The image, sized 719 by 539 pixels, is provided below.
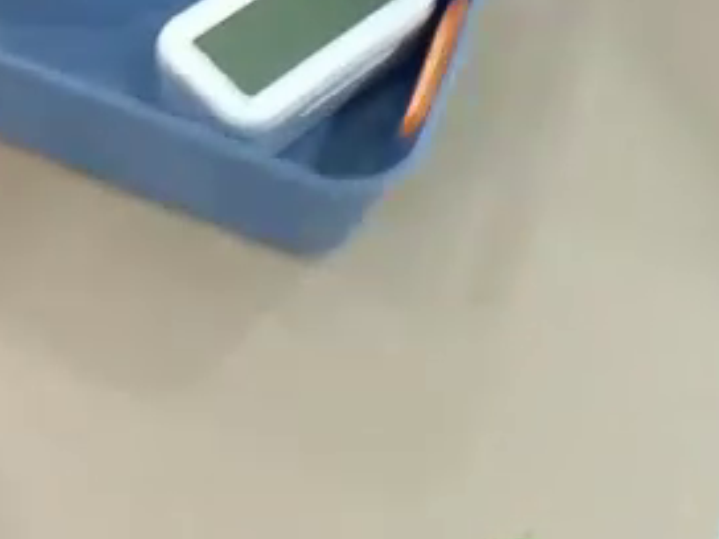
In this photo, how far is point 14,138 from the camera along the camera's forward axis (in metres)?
0.436

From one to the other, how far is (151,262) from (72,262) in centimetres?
3.8

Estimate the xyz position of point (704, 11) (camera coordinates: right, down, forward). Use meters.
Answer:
(0.227, -0.167, 0.584)

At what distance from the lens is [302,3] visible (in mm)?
440

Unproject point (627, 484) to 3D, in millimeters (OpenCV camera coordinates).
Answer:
(136, 105, 459)

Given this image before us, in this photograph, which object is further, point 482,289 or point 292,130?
point 482,289

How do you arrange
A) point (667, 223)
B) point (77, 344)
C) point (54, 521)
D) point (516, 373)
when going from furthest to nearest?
point (667, 223) > point (516, 373) > point (77, 344) > point (54, 521)

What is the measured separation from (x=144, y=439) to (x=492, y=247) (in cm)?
19.9

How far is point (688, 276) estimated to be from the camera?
1.671 feet

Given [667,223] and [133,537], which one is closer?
[133,537]

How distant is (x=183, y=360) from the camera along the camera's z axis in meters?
0.432

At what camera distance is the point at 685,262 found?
512mm

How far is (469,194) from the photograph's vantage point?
494mm

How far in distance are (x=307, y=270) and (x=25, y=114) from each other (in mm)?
152

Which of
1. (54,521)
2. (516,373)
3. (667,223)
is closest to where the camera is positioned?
(54,521)

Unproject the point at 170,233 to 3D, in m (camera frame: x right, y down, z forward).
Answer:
(-0.090, -0.017, 0.451)

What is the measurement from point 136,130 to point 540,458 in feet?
0.797

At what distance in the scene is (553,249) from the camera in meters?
0.495

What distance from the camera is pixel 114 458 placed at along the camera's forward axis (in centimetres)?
40.9

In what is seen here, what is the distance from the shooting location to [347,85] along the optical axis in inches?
17.68

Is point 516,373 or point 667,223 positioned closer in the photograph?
point 516,373

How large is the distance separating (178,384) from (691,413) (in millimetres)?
264

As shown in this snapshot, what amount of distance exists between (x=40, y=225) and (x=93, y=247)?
0.028m
